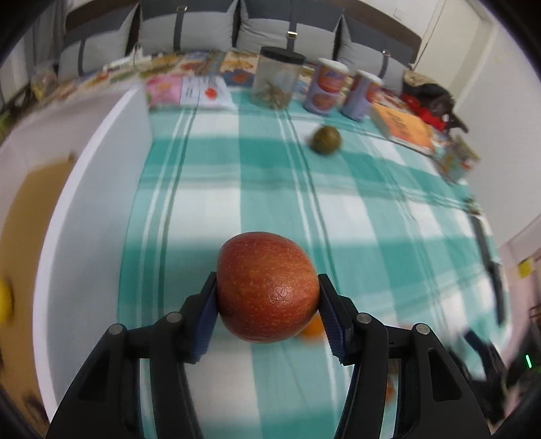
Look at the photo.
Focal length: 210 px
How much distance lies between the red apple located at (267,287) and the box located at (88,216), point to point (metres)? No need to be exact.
0.14 metres
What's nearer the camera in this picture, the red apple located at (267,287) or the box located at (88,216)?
The red apple
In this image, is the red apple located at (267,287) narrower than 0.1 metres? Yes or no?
Yes
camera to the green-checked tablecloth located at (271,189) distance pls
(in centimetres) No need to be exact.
25 centimetres
